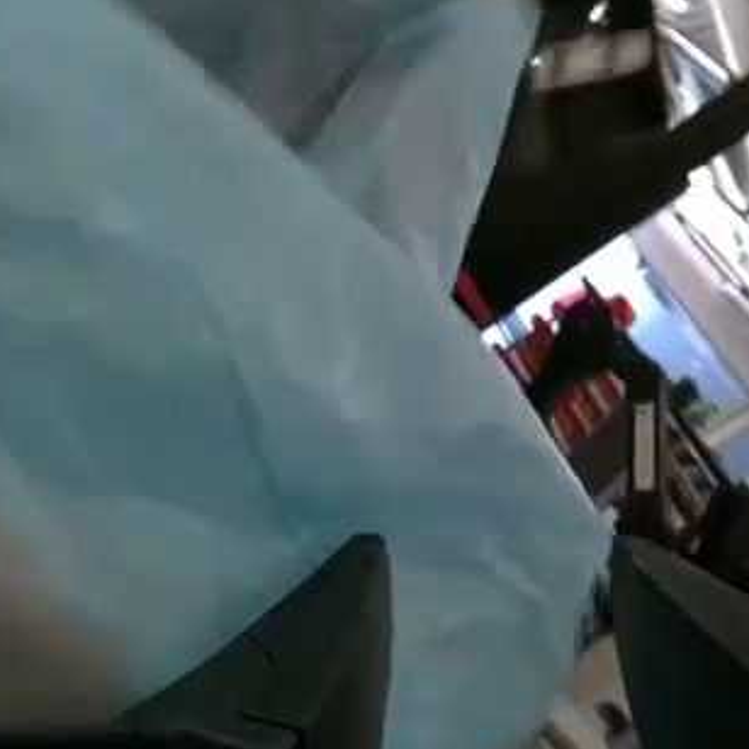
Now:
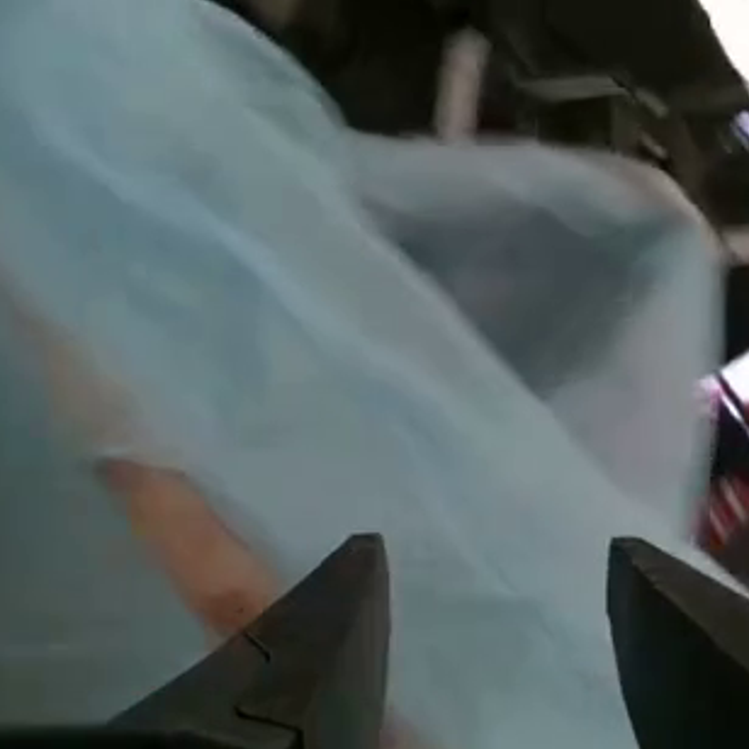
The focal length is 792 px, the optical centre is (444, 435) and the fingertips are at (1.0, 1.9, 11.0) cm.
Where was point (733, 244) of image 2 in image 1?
[566, 58]
